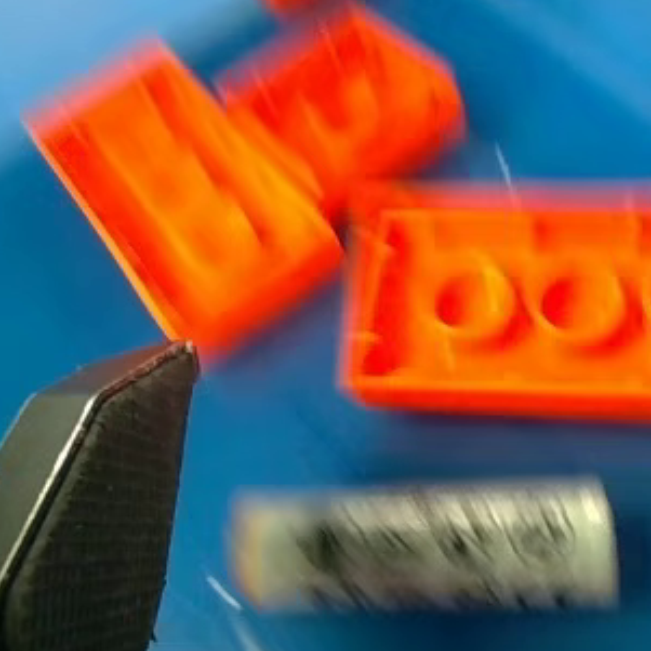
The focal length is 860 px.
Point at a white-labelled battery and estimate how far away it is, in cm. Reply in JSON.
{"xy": [468, 543], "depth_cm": 11.0}
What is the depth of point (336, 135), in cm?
15.5
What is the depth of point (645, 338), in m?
0.124
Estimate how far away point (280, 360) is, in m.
0.142
